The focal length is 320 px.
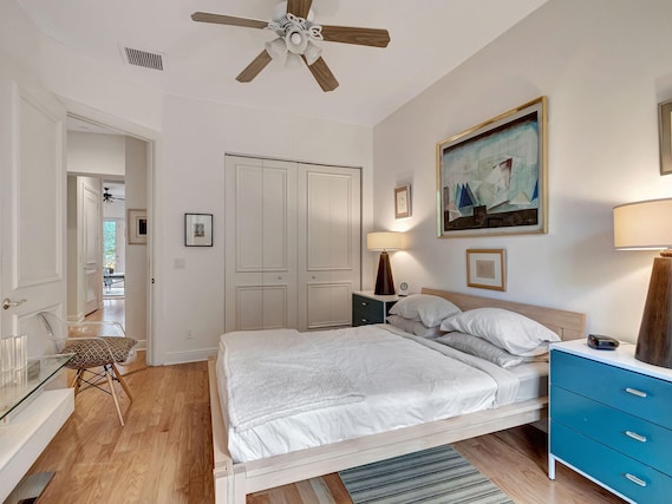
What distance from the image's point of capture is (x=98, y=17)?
2.31 m

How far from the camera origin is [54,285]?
7.71 ft

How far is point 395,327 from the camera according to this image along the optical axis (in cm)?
289

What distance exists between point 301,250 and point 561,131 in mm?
2860

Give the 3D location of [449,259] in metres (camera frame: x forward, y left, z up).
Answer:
(3.05, -1.07, -0.07)

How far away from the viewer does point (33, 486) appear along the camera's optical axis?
167 cm

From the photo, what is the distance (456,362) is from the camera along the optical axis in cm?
193

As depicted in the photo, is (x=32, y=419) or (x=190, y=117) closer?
(x=32, y=419)

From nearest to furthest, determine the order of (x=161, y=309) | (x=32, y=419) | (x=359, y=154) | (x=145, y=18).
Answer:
(x=32, y=419) → (x=145, y=18) → (x=161, y=309) → (x=359, y=154)

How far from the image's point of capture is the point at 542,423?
2027 millimetres

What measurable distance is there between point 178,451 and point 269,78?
3.15m

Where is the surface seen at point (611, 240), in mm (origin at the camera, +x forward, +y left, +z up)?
(1830, -1566, 67)

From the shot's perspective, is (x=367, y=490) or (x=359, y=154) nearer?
(x=367, y=490)

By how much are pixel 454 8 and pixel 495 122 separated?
845mm

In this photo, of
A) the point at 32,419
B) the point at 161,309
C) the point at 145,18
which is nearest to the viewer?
the point at 32,419

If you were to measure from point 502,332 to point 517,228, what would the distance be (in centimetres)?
85

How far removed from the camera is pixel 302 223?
4.09 meters

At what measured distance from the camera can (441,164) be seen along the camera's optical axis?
3104mm

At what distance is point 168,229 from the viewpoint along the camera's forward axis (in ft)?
11.3

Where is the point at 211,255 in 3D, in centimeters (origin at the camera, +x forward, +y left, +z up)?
(364, 139, -4)

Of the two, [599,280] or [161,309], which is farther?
[161,309]

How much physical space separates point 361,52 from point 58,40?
7.78 feet

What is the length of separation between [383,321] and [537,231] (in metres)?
1.69
